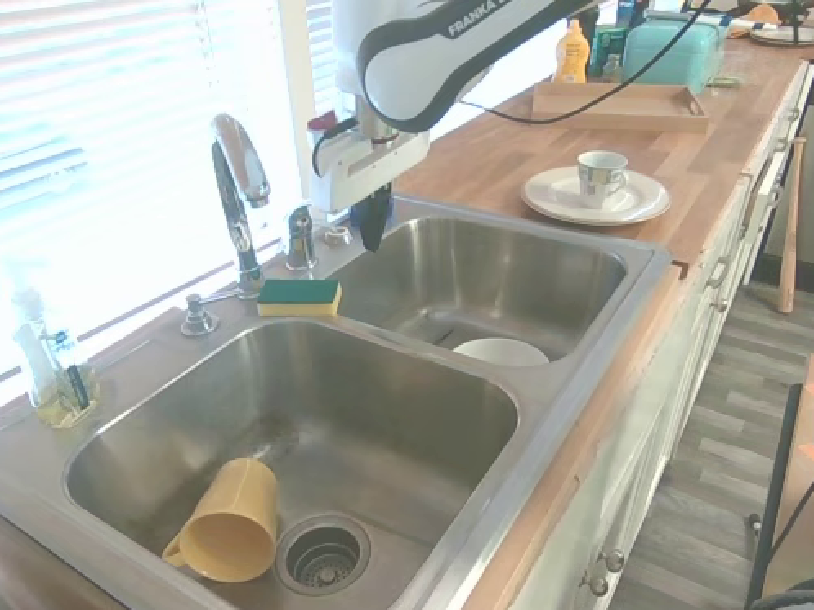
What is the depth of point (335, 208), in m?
0.729
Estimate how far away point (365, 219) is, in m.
0.824
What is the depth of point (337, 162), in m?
0.698
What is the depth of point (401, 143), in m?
0.791
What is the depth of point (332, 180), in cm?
70.5
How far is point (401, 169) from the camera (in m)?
0.810
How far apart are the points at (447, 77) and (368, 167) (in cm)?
21.0
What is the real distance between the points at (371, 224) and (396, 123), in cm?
23.2
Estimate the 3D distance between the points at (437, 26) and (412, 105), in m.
0.068
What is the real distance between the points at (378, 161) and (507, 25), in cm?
27.0
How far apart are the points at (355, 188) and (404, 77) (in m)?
0.200
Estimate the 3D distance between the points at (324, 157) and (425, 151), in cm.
18.8
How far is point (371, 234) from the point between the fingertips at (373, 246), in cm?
3.0
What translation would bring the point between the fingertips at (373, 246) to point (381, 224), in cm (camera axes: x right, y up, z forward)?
1.2, 2.5, -2.5
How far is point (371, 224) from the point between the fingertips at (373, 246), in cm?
4.7
